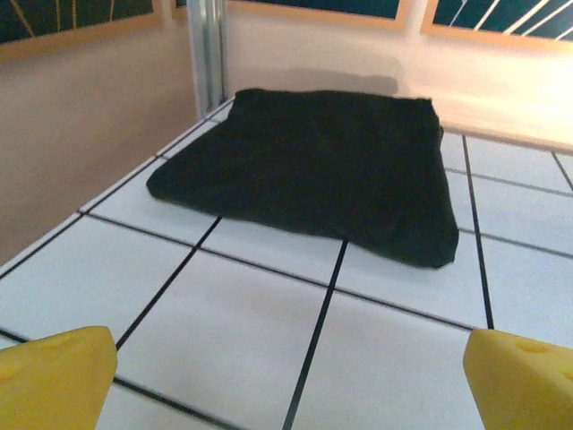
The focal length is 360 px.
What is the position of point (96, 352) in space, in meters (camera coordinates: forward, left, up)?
(0.086, 0.046, -0.033)

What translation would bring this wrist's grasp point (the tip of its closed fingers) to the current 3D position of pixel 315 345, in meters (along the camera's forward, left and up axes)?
(0.105, -0.016, -0.038)

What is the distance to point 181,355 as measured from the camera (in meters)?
0.189

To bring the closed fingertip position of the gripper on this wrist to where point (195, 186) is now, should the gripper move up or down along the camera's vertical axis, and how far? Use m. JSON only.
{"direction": "up", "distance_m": 0.058}

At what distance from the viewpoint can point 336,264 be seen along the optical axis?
0.818ft

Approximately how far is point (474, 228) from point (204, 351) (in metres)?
0.232

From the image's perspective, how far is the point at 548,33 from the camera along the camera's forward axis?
1.224 ft

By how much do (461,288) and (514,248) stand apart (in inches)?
2.90

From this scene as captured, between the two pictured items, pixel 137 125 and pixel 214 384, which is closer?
pixel 214 384

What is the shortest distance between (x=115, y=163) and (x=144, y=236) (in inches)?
5.86

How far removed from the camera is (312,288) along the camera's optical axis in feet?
0.758

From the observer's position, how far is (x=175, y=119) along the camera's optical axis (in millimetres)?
452

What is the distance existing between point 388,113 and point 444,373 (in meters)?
0.261

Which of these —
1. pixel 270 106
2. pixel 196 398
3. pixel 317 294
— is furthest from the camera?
pixel 270 106

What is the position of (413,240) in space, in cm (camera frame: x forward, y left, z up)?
(23.5, -8.5, -1.6)

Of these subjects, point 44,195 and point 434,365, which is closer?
point 434,365

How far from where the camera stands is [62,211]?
0.314m

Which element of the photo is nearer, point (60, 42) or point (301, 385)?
point (301, 385)

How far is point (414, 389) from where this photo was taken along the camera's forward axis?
18.2 centimetres

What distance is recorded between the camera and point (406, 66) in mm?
432

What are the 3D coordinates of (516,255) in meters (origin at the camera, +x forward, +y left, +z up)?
(0.267, -0.176, -0.029)

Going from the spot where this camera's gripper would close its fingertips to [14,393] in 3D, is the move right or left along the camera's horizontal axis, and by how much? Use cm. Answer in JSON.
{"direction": "left", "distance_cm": 4.9}

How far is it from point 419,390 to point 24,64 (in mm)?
346

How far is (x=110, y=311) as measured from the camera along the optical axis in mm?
208

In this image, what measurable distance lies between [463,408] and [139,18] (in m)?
0.431

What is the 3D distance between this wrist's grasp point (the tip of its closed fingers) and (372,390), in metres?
0.111

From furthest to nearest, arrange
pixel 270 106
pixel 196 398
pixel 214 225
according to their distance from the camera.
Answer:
pixel 270 106
pixel 214 225
pixel 196 398
